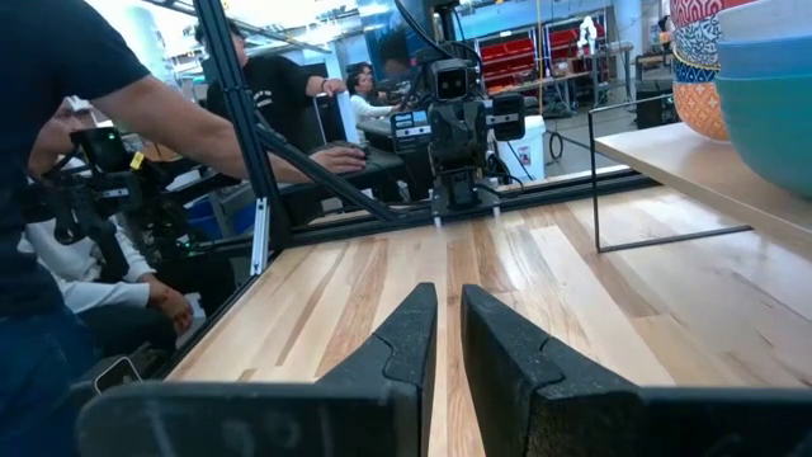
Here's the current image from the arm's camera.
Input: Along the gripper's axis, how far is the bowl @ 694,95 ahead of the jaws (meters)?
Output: Approximately 0.26 meters.
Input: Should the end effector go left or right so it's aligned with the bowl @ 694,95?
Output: Right.
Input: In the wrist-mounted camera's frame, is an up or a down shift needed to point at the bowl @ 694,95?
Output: Up.
